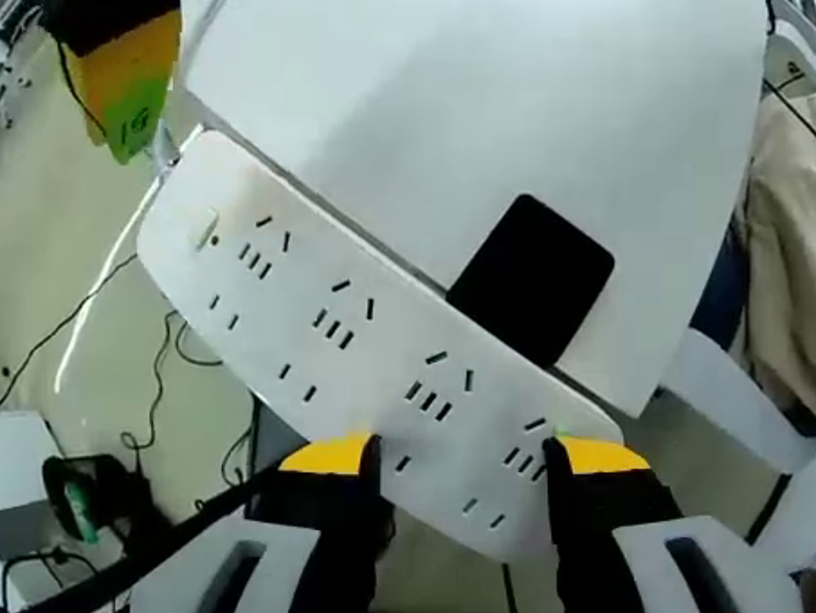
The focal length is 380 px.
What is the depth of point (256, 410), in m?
0.773
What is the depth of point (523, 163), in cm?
15.6
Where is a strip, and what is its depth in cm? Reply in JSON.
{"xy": [370, 354], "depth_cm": 12.5}
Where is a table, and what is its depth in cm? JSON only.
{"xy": [541, 47], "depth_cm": 17.1}
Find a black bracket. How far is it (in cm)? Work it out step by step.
Location: (532, 282)
Edges: (484, 244), (585, 316)
Apparent span = sqrt((585 - 484)^2 + (316 - 244)^2) = 124 px
True span: about 5.0 cm
Depth = focal length * true span / apparent span = 380 * 5.0 / 124 = 15.3 cm
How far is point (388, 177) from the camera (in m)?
0.151
